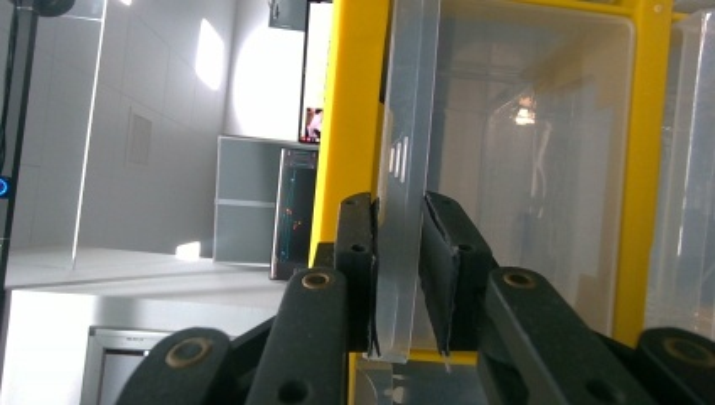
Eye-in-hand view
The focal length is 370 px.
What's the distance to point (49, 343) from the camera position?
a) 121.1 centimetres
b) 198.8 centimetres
a
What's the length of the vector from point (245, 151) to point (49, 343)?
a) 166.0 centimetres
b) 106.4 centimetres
b
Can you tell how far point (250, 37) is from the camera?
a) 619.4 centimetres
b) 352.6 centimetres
b
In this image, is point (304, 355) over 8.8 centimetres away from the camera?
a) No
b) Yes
a
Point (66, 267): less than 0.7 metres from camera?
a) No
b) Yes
a
